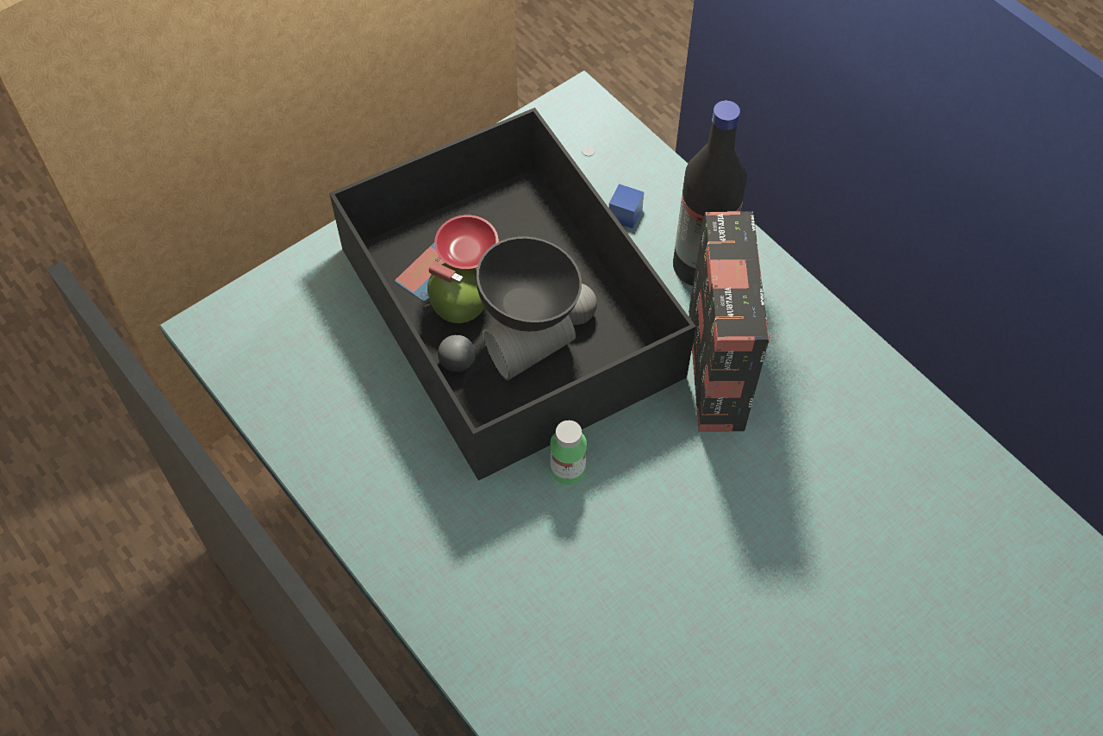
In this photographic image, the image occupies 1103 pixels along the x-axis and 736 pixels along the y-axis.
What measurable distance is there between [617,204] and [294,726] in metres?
0.981

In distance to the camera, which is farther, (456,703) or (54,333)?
(54,333)

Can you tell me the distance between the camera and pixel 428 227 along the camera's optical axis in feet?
5.813

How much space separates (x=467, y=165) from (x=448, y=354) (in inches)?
11.29

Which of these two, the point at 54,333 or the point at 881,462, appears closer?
the point at 881,462

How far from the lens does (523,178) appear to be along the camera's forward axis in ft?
5.957

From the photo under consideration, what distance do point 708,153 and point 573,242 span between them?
0.283 m

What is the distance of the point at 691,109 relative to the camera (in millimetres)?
2195

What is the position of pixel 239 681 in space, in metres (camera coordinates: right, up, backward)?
(-0.503, -0.506, -2.091)

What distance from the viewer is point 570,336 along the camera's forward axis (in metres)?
1.630

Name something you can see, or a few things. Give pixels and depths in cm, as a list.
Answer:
- cup (525, 346): 160.1 cm
- block (626, 205): 174.8 cm

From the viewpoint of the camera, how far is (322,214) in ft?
6.769

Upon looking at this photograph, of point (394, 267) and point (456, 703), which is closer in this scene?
point (456, 703)

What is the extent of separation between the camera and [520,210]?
178.7cm

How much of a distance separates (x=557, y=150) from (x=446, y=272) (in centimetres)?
23.5

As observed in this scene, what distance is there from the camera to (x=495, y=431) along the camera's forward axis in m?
1.496

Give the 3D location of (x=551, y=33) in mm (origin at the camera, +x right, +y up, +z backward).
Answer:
(-1, 736, -2844)

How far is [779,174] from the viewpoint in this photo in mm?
2090
